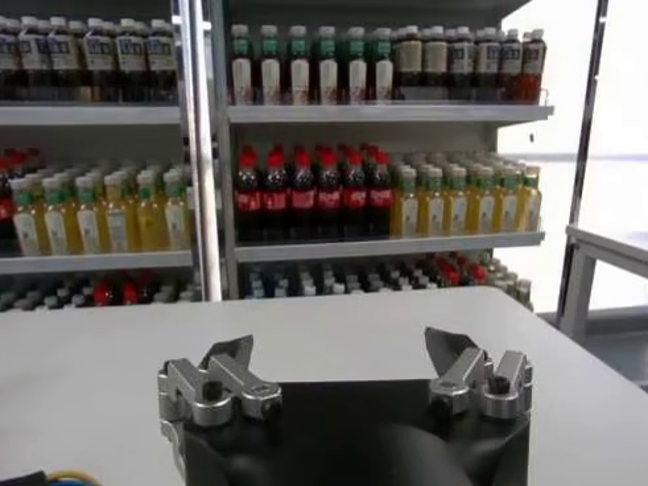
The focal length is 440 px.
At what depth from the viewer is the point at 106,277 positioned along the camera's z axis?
4.327ft

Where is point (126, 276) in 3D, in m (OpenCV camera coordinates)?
(-0.581, 0.099, 1.290)

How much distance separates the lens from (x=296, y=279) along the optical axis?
133.1 cm

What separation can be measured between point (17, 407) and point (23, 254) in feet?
2.767

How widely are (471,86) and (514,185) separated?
0.973ft

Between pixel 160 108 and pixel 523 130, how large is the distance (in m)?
1.247

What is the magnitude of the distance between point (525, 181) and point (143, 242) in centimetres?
105.5

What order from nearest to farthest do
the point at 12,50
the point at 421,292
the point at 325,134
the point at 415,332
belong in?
the point at 415,332 → the point at 421,292 → the point at 12,50 → the point at 325,134

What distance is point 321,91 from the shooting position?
1.128 metres

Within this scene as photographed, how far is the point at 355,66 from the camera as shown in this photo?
111.6cm

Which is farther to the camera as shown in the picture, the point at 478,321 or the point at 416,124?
the point at 416,124

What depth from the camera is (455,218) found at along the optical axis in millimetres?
1214

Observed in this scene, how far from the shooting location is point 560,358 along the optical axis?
0.470m

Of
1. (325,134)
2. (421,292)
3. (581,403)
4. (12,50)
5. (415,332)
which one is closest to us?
(581,403)

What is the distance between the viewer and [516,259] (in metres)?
1.854

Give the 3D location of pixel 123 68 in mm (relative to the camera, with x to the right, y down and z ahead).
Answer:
(-484, -422, 1063)

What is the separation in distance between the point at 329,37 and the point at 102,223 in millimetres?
740

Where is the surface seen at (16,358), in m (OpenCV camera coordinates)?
(-0.344, 0.129, 0.489)

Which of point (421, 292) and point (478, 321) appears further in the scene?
point (421, 292)

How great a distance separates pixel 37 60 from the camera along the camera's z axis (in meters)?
1.032

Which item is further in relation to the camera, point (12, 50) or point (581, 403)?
point (12, 50)

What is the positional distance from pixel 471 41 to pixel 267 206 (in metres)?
0.692

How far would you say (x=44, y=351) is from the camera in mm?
501
